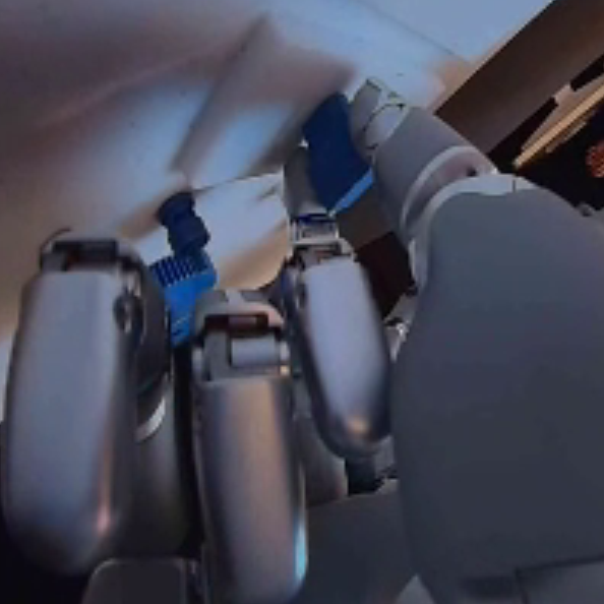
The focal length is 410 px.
### Give me the range from the camera to pixel 376,25.
roughly 11.3 cm

### From the camera's point of view, is pixel 340,86 more than 8 cm away? (Y/N)
Y

### What's the z-distance of pixel 398,25 from the camera?
roughly 11.9 cm

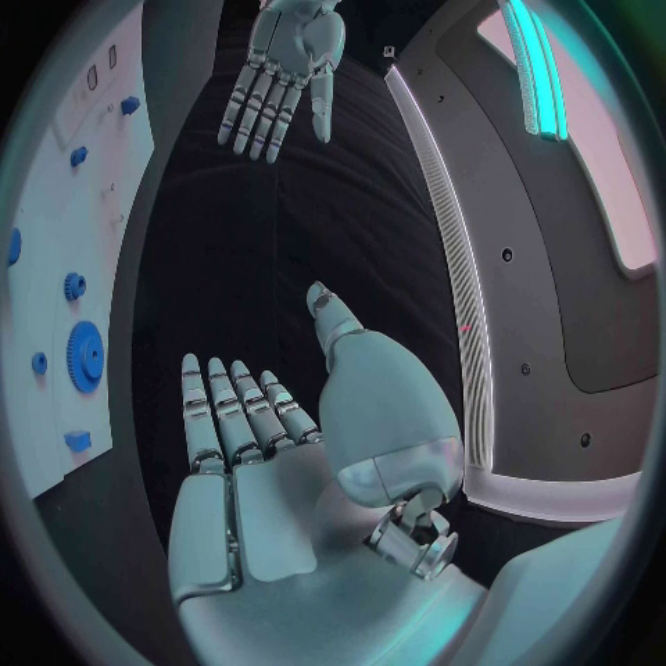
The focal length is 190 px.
### Give me the range from the camera to pixel 448,149.
roughly 113.4 cm

### From the camera's point of view, is pixel 366,176 more than 50 cm away? (Y/N)
Y

### What's the z-distance of pixel 462,179 from the camera?
roughly 107.8 cm

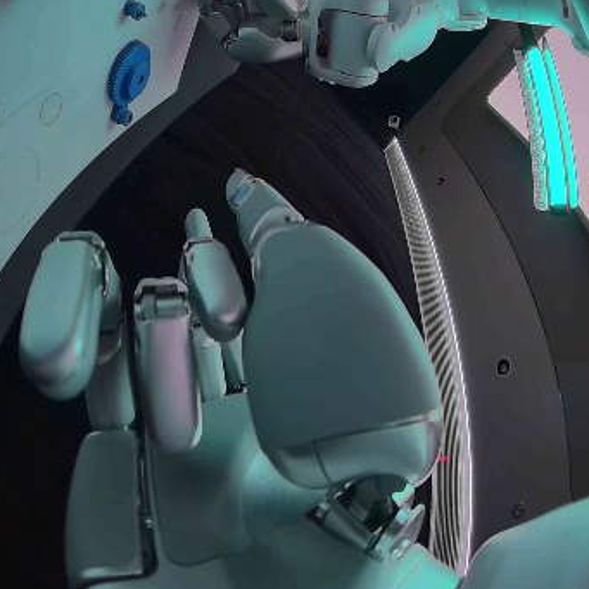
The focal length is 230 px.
### Give me the range from the camera to the gear located at 130,66.
roughly 14.1 cm

### From the camera's point of view, is pixel 310,166 more than 200 cm away? (Y/N)
N

### What's the z-distance of pixel 424,180 from the camera?
roughly 206.0 cm

